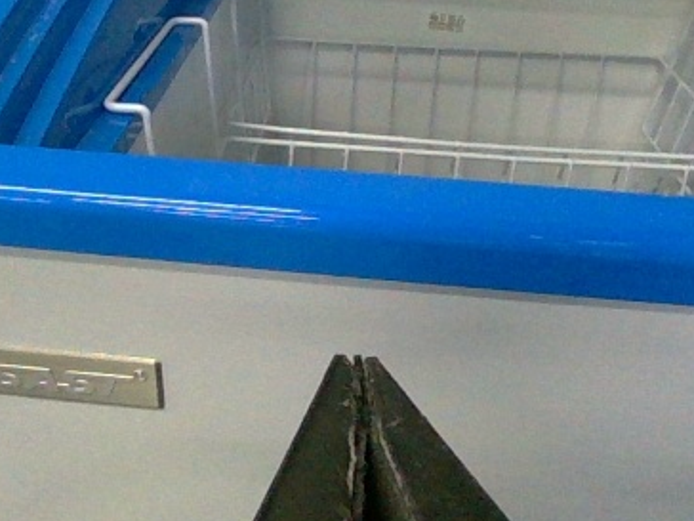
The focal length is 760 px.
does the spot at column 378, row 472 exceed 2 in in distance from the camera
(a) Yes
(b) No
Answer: (a)
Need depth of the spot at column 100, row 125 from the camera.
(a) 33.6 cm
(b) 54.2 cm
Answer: (a)
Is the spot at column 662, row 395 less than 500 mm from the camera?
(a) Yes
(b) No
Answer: (a)
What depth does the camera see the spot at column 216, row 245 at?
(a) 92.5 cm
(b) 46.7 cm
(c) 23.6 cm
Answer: (c)
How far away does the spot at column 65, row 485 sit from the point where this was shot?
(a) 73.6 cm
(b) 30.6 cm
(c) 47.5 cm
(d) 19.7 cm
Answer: (b)
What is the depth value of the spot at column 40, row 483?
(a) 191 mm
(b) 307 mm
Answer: (b)
